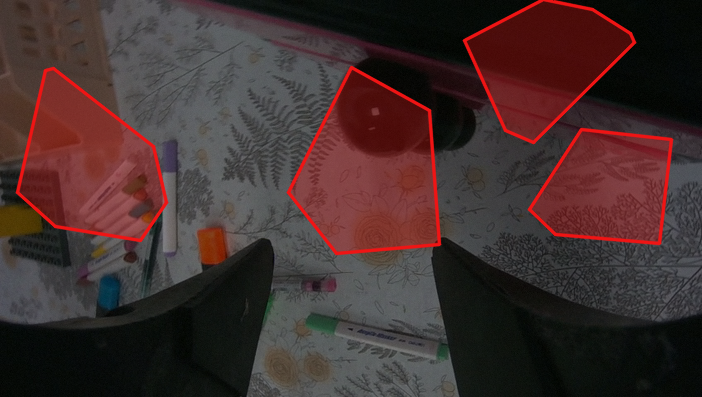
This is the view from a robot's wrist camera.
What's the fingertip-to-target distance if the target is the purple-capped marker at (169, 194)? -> Looks like 288 mm.
